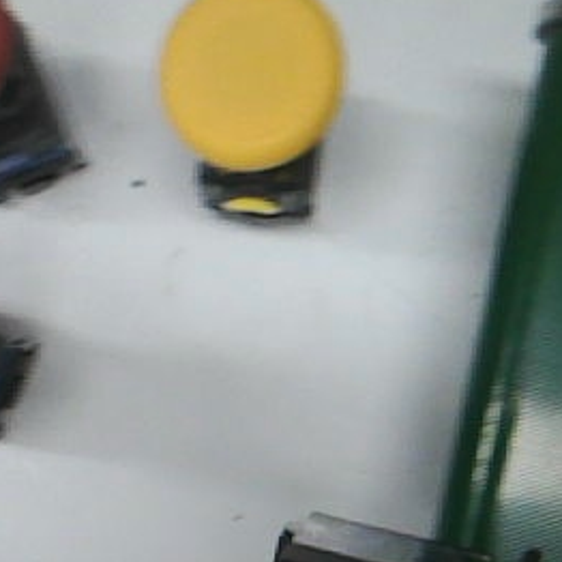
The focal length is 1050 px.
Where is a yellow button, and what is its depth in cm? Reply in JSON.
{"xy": [254, 50], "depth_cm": 21.4}
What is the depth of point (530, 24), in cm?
28.7
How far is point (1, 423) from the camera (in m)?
0.288
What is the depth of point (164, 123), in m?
0.290
